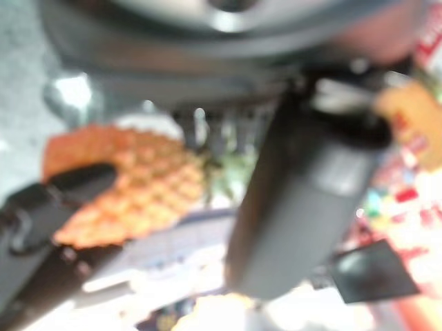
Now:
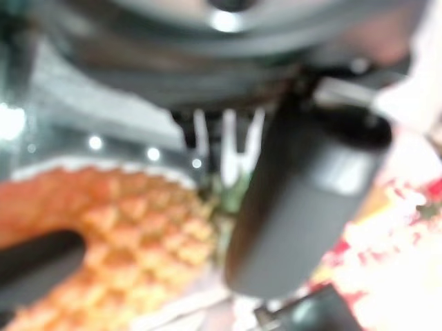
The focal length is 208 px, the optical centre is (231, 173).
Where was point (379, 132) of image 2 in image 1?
on the gripper
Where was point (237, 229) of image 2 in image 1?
on the gripper
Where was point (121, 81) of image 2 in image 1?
on the gripper
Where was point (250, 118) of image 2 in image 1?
on the gripper
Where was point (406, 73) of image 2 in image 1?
on the gripper
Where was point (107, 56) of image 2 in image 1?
on the gripper
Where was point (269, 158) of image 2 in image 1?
on the gripper
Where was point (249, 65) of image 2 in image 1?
on the gripper
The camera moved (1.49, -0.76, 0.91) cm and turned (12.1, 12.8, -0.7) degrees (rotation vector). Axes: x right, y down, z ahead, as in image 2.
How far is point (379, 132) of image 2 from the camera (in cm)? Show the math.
Match in image 1: it moves with the camera, so can't triangulate
Depth by eye: about 5.0 cm
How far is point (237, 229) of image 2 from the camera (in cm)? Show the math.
Match in image 1: it moves with the camera, so can't triangulate
Depth by eye: about 8.1 cm
